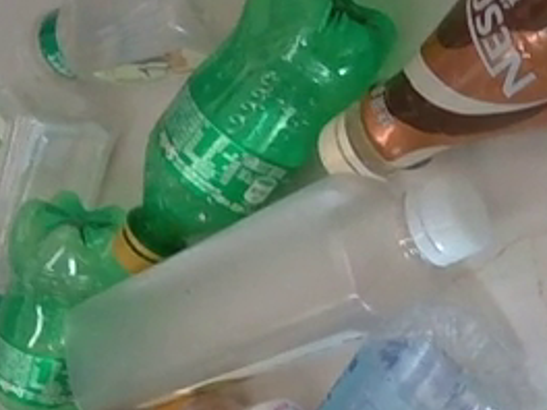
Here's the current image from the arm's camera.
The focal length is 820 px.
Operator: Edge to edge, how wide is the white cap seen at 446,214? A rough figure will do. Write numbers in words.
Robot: Three centimetres.
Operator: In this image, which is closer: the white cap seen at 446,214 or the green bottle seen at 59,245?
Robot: The white cap.
